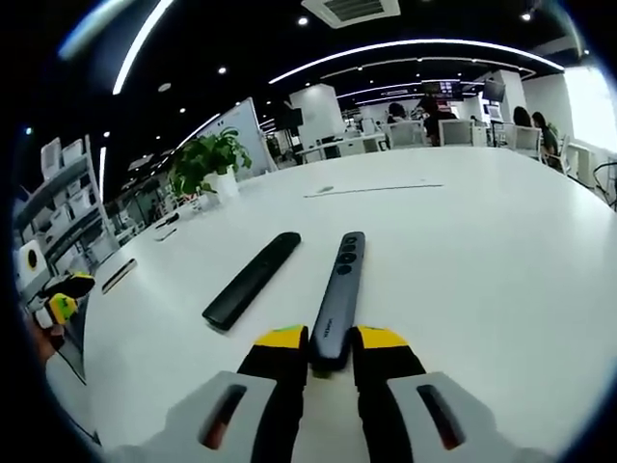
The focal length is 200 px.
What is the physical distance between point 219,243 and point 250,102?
1389 millimetres

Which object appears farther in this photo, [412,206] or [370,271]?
[412,206]

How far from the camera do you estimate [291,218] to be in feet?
1.137

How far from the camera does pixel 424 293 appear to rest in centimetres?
13.5

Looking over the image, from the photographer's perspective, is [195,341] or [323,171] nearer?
[195,341]

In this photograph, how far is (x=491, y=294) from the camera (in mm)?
109

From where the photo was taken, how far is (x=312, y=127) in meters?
5.166

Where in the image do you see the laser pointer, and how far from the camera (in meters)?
(336, 298), 0.139 meters

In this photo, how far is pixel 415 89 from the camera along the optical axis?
475.5 centimetres

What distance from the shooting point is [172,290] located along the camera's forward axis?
222mm

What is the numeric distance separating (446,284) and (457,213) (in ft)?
0.442

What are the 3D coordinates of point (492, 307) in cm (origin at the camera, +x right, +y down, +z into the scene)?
(11.6, 5.0, 10.1)

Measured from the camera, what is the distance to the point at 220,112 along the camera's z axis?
13.820 feet

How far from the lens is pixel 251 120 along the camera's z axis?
4.208ft

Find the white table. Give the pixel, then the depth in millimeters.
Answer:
(482, 270), 132 millimeters

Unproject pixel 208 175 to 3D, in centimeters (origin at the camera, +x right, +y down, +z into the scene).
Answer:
(-43.4, -22.7, 63.7)

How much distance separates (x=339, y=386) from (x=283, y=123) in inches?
164.37

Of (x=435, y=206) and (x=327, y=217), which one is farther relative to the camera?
(x=327, y=217)

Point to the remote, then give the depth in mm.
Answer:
[252, 278], 187 mm

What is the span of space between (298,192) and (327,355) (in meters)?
0.441
